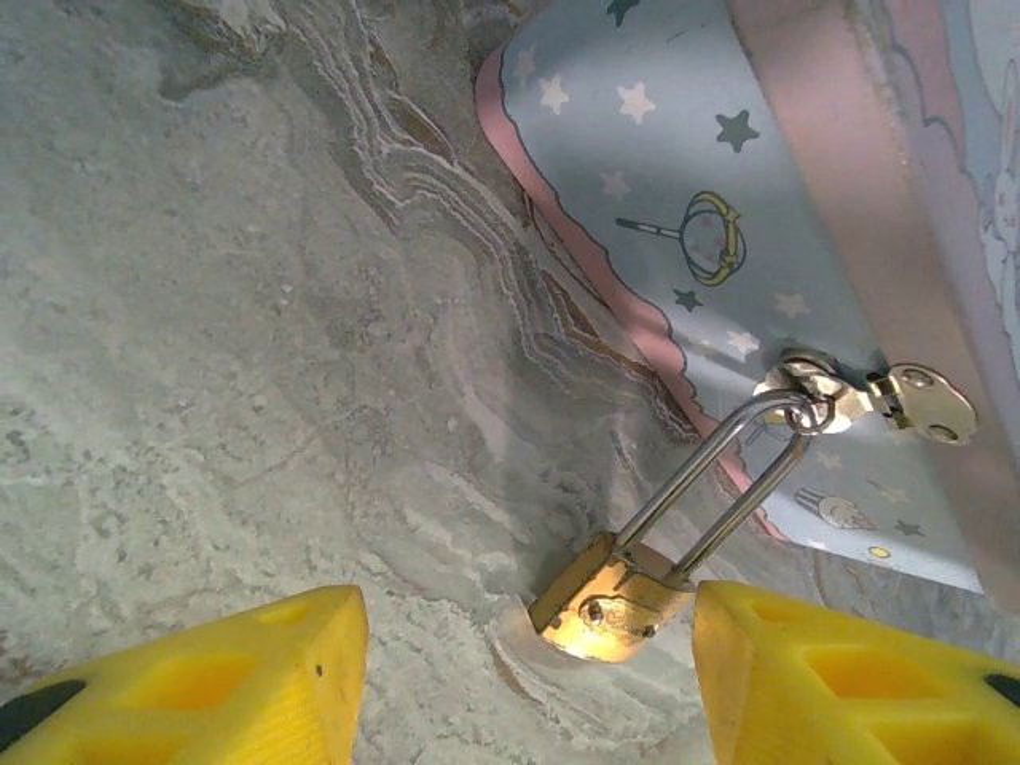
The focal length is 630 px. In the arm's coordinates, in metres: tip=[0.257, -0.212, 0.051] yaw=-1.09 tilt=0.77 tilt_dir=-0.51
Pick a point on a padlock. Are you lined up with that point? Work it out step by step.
Padlock: at (614, 598)
Spot straight below the gripper: (407, 555)
Gap right in the picture: about 0.039 m
Gap up in the picture: about -0.012 m
Picture right, in the arm's axes = (cos(yaw), sin(yaw)) = (cos(-1.09), sin(-1.09)) = (0.462, -0.887)
Picture up, in the arm's axes = (-sin(yaw), cos(yaw)) = (0.887, 0.462)
Move = gap right * picture right + gap up * picture up = 0.039 * (0.462, -0.887) + (-0.012) * (0.887, 0.462) = (0.007, -0.040) m
Target = tip + move = (0.257, -0.212) + (0.007, -0.040) = (0.264, -0.252) m
Length of the move = sqrt(0.007^2 + (-0.040)^2) = 0.041 m
Lined up (within 0.02 m)? 0.041 >= 0.02, so no
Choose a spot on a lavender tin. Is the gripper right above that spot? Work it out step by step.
Lavender tin: at (765, 239)
Spot straight below the gripper: (407, 555)
Gap right in the picture: about 0.041 m
Gap up in the picture: about 0.057 m
Picture right, in the arm's axes = (cos(yaw), sin(yaw)) = (cos(-1.09), sin(-1.09)) = (0.462, -0.887)
Picture up, in the arm's axes = (-sin(yaw), cos(yaw)) = (0.887, 0.462)
Move = gap right * picture right + gap up * picture up = 0.041 * (0.462, -0.887) + 0.057 * (0.887, 0.462) = (0.070, -0.010) m
Target = tip + move = (0.257, -0.212) + (0.070, -0.010) = (0.327, -0.222) m
Length of the move = sqrt(0.070^2 + (-0.010)^2) = 0.071 m
Lined up (within 0.02 m)? 0.071 >= 0.02, so no
